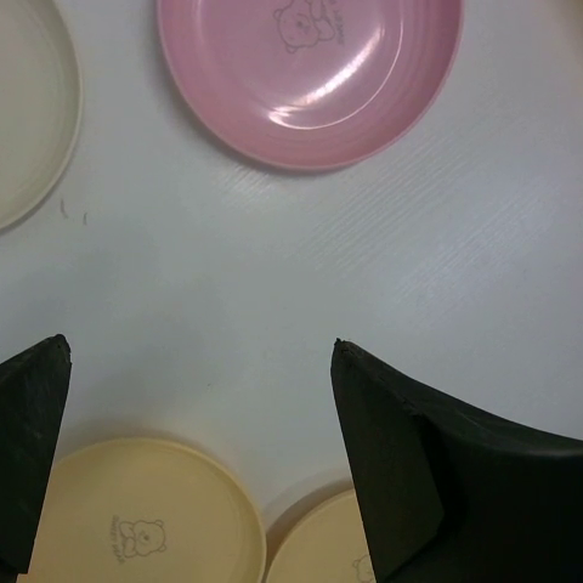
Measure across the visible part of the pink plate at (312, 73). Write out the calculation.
Real size ≈ 17.9 cm
Edges: (177, 86), (441, 86)
Size in the image = 441 − 177 = 264 px
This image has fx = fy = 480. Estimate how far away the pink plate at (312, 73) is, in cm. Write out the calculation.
Depth = focal length × real size / size in the image = 480 × 17.9 / 264 = 32.5 cm
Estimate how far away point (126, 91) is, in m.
0.325
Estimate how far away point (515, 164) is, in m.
0.351
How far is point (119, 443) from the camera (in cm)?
35.6
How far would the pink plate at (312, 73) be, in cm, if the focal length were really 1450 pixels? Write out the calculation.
Depth = focal length × real size / size in the image = 1450 × 17.9 / 264 = 98.3 cm
